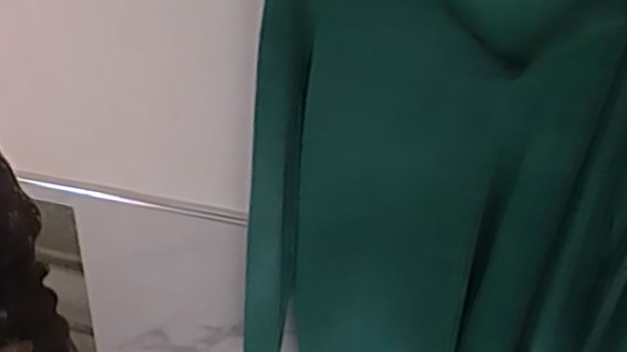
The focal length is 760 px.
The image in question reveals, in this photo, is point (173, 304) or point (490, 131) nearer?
point (490, 131)

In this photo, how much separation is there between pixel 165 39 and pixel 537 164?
0.420 meters

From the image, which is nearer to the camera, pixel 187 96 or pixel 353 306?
pixel 187 96

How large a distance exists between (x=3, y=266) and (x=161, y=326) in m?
0.978

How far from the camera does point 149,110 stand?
35.29 inches

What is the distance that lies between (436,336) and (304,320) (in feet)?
0.601

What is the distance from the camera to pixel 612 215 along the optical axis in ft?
2.739

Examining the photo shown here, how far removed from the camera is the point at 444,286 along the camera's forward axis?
941 mm

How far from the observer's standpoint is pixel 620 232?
32.81 inches

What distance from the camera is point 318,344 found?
106.0 cm

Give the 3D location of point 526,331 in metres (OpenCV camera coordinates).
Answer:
(0.255, 0.189, 0.954)

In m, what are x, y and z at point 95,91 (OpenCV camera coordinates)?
(-0.265, -0.102, 0.909)

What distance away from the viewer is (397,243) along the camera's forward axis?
38.70 inches

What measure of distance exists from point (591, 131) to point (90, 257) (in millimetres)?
779

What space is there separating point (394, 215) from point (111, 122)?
0.369 metres

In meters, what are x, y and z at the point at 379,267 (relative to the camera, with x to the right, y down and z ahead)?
(0.085, 0.120, 1.015)

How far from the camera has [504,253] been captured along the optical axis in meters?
0.885

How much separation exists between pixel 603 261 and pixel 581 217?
53mm

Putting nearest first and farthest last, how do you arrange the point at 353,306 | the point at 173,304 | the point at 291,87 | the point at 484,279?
the point at 291,87 < the point at 484,279 < the point at 353,306 < the point at 173,304

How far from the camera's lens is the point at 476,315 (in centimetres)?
93.2

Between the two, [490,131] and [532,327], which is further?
[532,327]

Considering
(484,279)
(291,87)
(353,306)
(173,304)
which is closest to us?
(291,87)

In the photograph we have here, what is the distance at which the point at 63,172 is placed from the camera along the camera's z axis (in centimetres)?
98.6
